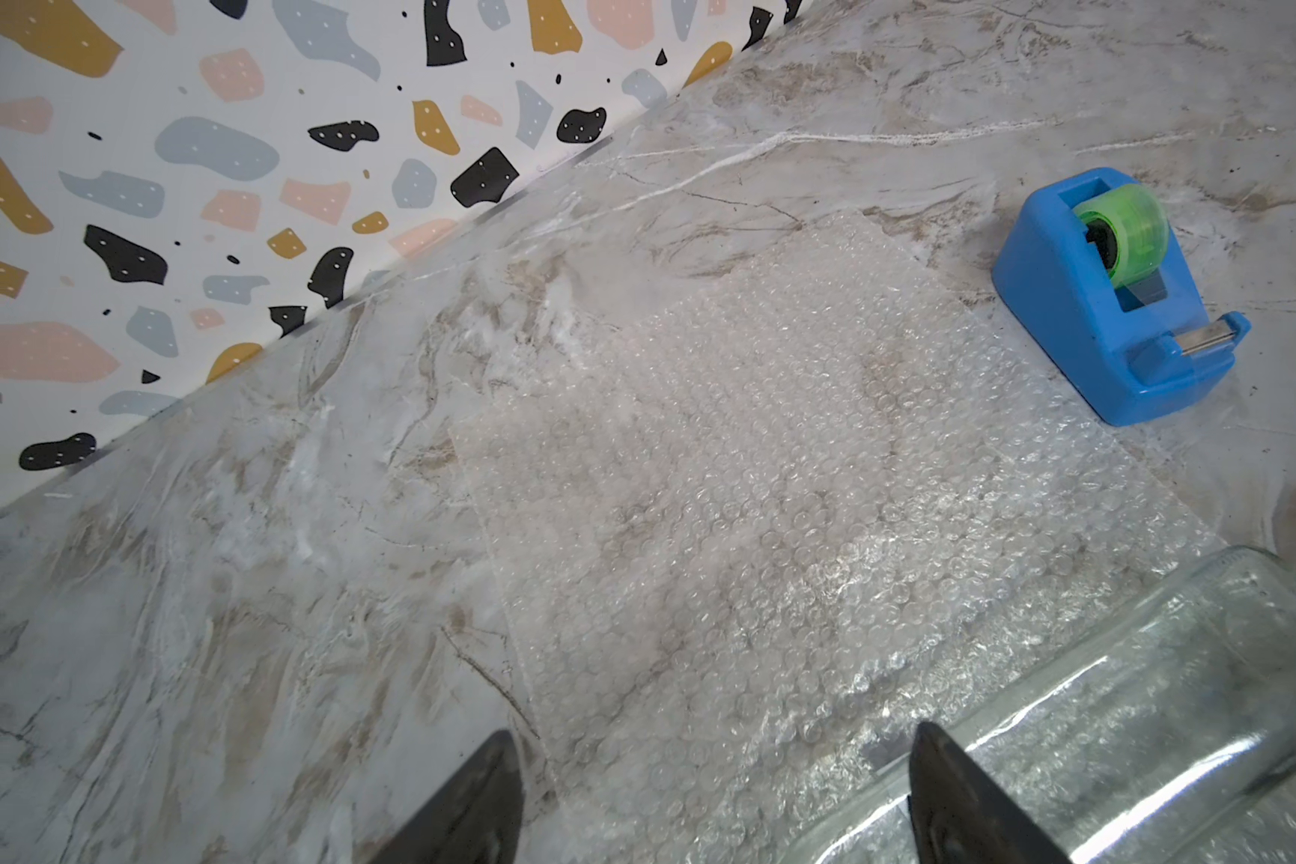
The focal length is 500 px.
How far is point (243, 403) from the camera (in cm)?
39.0
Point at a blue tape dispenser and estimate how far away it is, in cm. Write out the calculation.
Position in the image: (1095, 285)
Edge pixels: (1035, 191), (1194, 401)
Size in pixels = √((1194 − 1035)² + (401 − 191)²) = 263 px
Real size ≈ 12.3 cm
Depth = focal length × real size / size in pixels = 500 × 12.3 / 263 = 23.4 cm
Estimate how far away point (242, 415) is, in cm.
38.5
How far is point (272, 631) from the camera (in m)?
0.295
